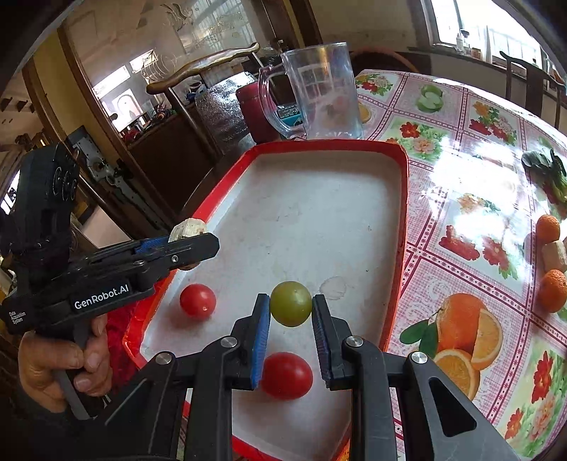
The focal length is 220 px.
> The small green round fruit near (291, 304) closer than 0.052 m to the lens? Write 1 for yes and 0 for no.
0
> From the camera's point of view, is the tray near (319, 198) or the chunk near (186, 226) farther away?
the tray
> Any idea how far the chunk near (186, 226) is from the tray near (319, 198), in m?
0.135 m
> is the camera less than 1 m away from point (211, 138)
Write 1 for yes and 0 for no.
1
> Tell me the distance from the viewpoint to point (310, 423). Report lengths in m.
0.105 m
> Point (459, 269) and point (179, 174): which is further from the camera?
point (179, 174)
